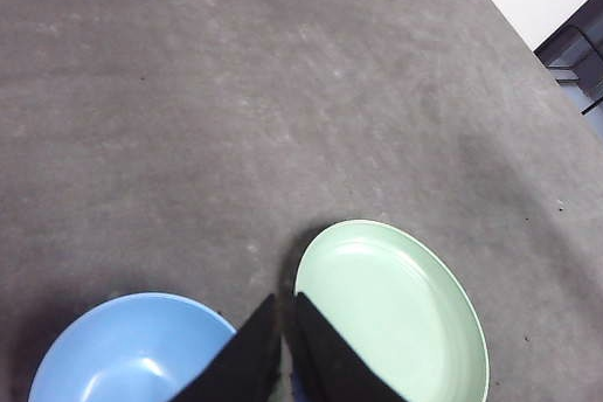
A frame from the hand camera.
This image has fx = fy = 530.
Where along the depth axis is the blue bowl seen at (122, 369), counting from the camera, in metres? Round it.
0.35m
How much lateral travel brings the tool tip in line with the blue bowl seen at (122, 369), in metres? Round it.
0.11m left
